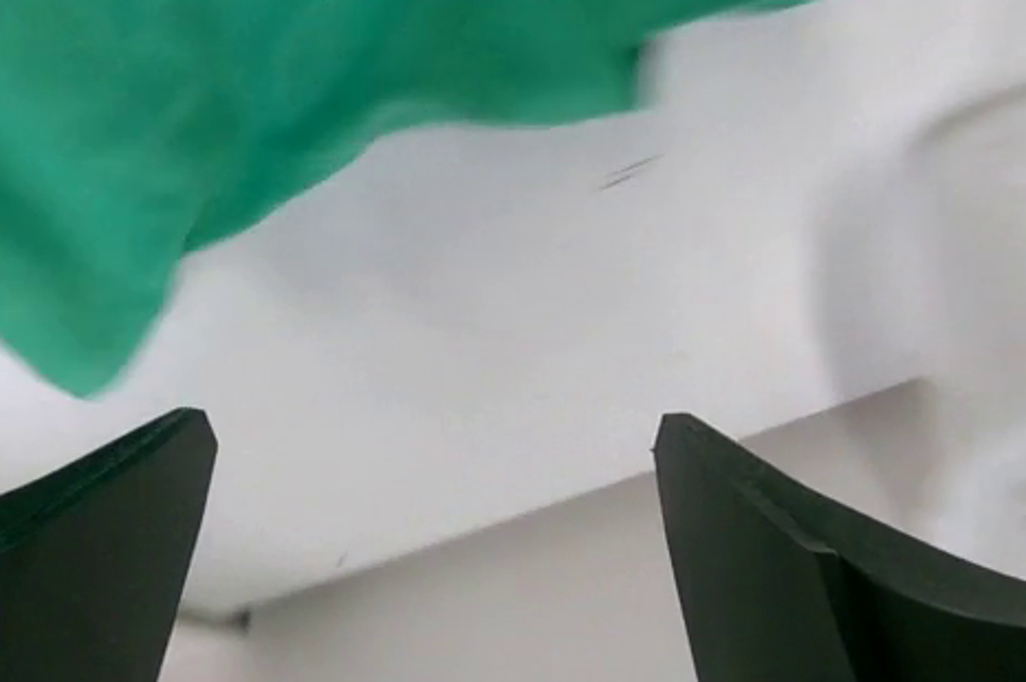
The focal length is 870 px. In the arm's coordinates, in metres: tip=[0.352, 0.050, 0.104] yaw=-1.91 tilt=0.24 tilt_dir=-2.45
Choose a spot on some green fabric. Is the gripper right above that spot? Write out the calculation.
Green fabric: at (84, 25)
Going straight down, the gripper lands at: (367, 100)
Error right in the image: about -0.052 m
Error up in the image: about 0.025 m
Image right, in the arm's axes = (cos(yaw), sin(yaw)) = (cos(-1.91), sin(-1.91)) = (-0.333, -0.943)
Image up, in the arm's axes = (-sin(yaw), cos(yaw)) = (0.943, -0.333)
Move = error right * image right + error up * image up = -0.052 * (-0.333, -0.943) + 0.025 * (0.943, -0.333) = (0.041, 0.041) m
Goal = tip + move = (0.352, 0.050) + (0.041, 0.041) = (0.393, 0.091) m
Length of the move = sqrt(0.041^2 + 0.041^2) = 0.058 m
Lined up (within 0.02 m)? 0.058 >= 0.02, so no
